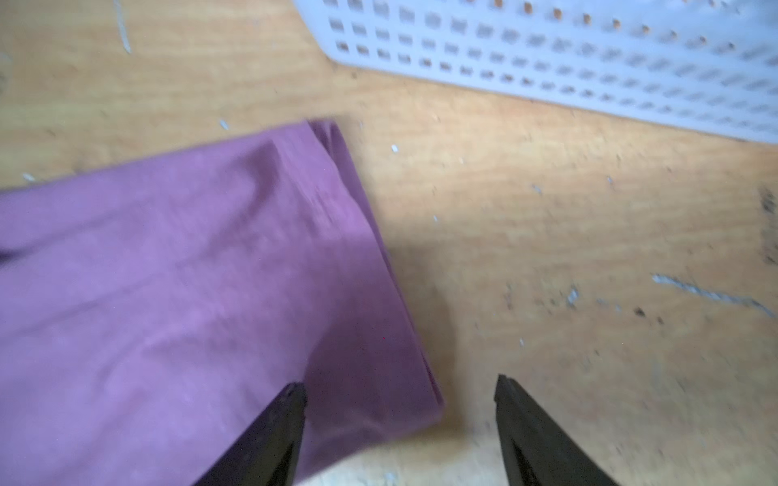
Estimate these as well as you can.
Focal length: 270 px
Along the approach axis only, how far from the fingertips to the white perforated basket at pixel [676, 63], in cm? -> The forward offset of the white perforated basket from the gripper's fingertips along the gripper's axis is 7 centimeters.
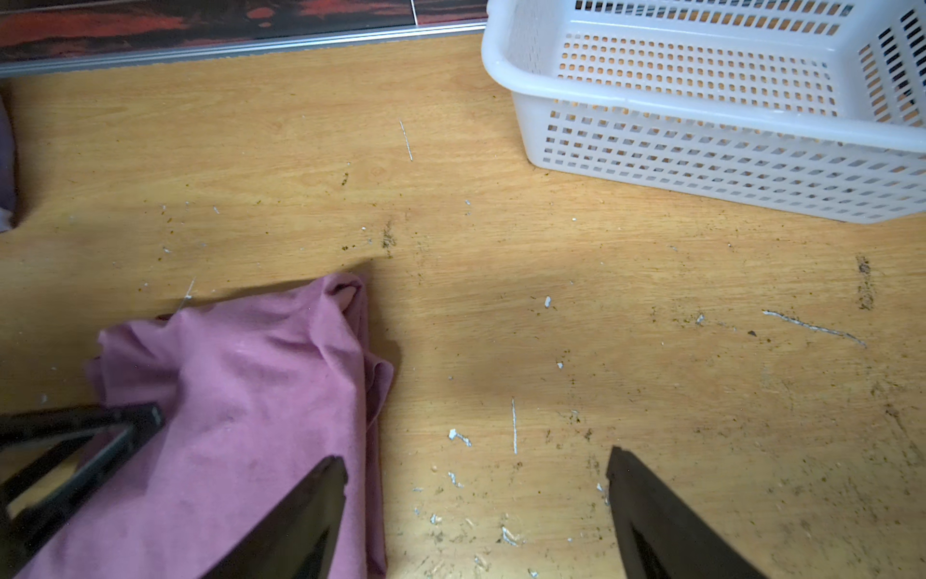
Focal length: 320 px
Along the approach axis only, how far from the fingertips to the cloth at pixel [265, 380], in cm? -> The forward offset of the cloth at pixel [265, 380] from the gripper's fingertips along the gripper's axis is 10 centimeters.
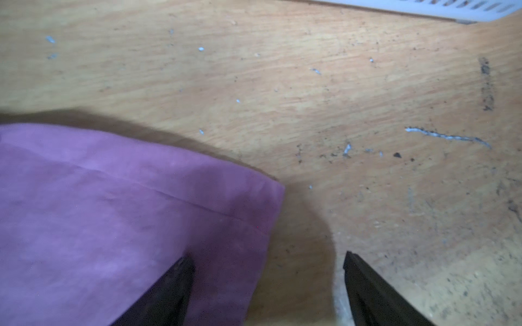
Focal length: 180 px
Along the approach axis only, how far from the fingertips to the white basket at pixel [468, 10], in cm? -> The forward offset of the white basket from the gripper's fingertips along the gripper's axis is 10 centimeters.
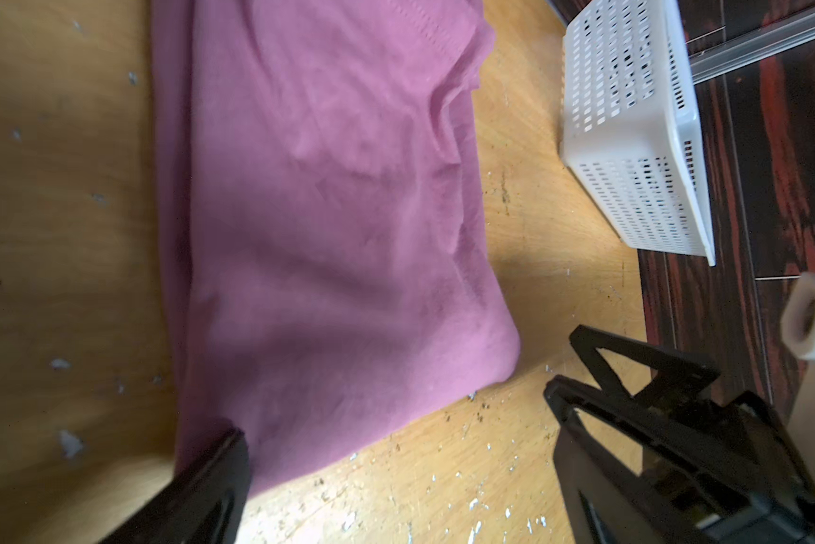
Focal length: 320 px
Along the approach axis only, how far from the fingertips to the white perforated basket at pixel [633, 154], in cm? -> The forward offset of the white perforated basket from the gripper's fingertips along the gripper's axis is 24 centimeters.
